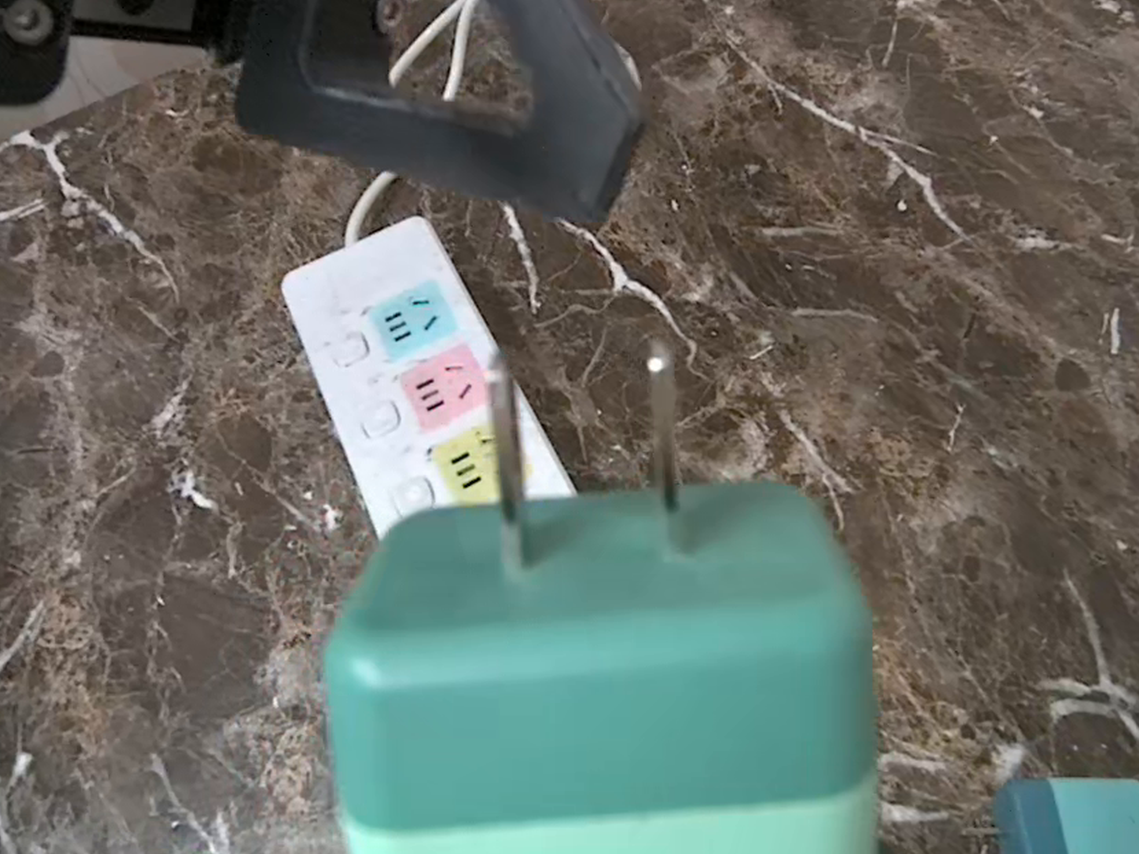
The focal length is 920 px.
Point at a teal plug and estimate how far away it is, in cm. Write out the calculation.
Position in the image: (598, 665)
Edge pixels: (340, 804), (873, 772)
Size in the image = sqrt((873 - 340)^2 + (804 - 772)^2) = 534 px
Physical size ≈ 3.9 cm
Depth = focal length * physical size / size in the image = 920 * 3.9 / 534 = 6.7 cm
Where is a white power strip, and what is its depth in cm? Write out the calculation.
Position in the image: (388, 321)
Edge pixels: (327, 407), (494, 342)
Size in the image = sqrt((494 - 327)^2 + (407 - 342)^2) = 179 px
Physical size ≈ 7.8 cm
Depth = focal length * physical size / size in the image = 920 * 7.8 / 179 = 40.1 cm
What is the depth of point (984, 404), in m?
0.419
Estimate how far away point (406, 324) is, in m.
0.430
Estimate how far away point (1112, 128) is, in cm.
50.9
